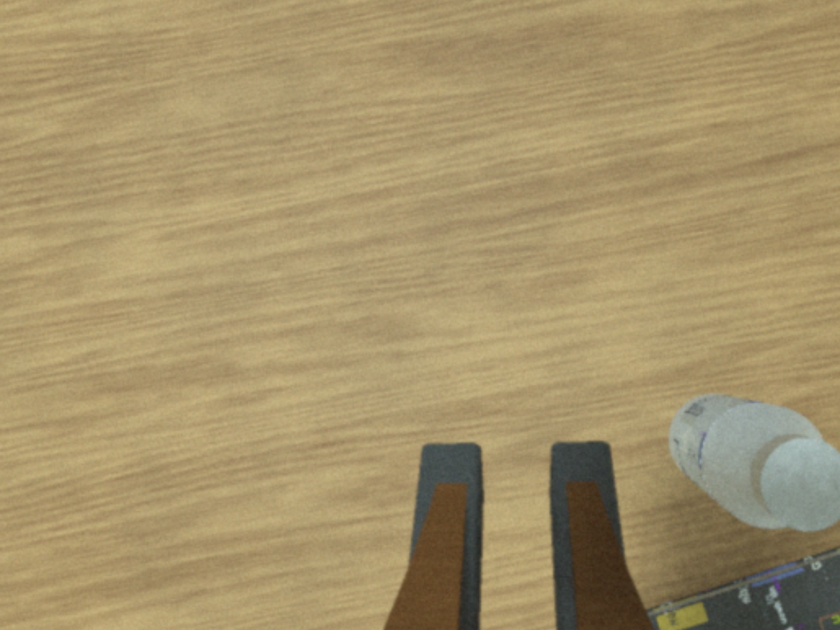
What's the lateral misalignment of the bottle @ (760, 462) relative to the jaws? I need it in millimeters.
82 mm to the right
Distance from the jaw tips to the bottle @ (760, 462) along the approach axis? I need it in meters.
roughly 0.071 m
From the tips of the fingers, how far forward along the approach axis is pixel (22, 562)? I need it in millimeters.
roughly 124 mm
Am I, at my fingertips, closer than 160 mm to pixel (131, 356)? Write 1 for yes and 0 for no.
0
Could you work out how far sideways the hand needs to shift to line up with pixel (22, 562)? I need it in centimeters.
25.5 cm to the left
